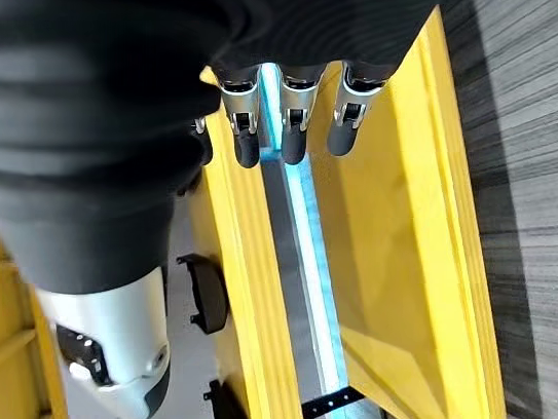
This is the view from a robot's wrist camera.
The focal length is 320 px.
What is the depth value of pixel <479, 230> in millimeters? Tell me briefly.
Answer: The distance from the camera to pixel <479, 230> is 570 mm.
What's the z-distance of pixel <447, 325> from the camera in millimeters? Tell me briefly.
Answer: Seen from the camera, pixel <447, 325> lies at a depth of 477 mm.
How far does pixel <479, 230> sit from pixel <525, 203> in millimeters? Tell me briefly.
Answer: Pixel <525, 203> and pixel <479, 230> are 90 mm apart.
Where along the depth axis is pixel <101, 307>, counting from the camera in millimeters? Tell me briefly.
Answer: The distance from the camera to pixel <101, 307> is 66 mm.
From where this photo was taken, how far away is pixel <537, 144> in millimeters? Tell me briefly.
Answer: In camera coordinates, pixel <537, 144> has a depth of 467 mm.
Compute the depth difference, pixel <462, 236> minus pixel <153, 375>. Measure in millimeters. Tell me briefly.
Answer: Seen from the camera, pixel <462, 236> lies further off than pixel <153, 375> by about 359 mm.
